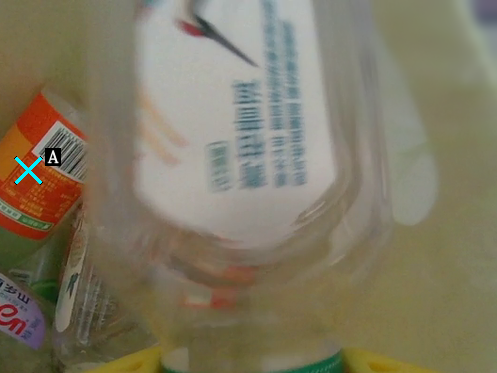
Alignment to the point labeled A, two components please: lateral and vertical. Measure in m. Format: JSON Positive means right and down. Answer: {"right_m": -0.126, "down_m": -0.011}
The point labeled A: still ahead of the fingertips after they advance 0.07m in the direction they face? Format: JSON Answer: {"estimate": true}
